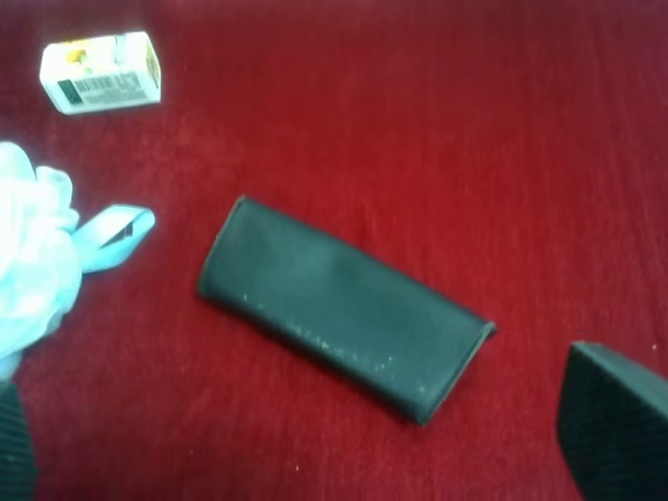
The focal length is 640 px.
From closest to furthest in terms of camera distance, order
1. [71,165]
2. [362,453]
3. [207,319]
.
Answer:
[362,453] → [207,319] → [71,165]

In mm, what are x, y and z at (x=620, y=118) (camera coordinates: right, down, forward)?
(203, -106, 468)

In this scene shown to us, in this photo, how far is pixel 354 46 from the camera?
527 millimetres

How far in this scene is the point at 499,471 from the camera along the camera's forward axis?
1.133 feet

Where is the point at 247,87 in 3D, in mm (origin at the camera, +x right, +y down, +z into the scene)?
(-73, -140, 509)

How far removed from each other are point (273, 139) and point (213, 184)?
0.190ft

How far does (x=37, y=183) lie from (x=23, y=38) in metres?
0.245

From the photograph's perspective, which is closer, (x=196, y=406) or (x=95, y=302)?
(x=196, y=406)

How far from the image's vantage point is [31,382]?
15.22 inches

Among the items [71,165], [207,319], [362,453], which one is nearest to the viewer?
[362,453]

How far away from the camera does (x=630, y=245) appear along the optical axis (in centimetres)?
41.2

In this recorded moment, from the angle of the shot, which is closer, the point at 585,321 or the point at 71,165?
the point at 585,321

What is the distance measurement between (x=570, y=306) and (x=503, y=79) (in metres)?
0.198

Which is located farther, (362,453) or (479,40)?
(479,40)

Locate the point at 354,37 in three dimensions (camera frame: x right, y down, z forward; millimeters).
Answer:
(12, -188, 534)

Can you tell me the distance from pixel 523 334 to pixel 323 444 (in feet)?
0.444

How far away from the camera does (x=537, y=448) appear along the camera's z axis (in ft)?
1.150

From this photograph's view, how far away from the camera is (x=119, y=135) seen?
1.606ft

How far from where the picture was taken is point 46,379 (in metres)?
0.387

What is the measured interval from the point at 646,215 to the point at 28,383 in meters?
0.402

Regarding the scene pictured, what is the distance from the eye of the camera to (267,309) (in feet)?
1.223

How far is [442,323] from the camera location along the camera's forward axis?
350 millimetres

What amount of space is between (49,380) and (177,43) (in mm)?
301
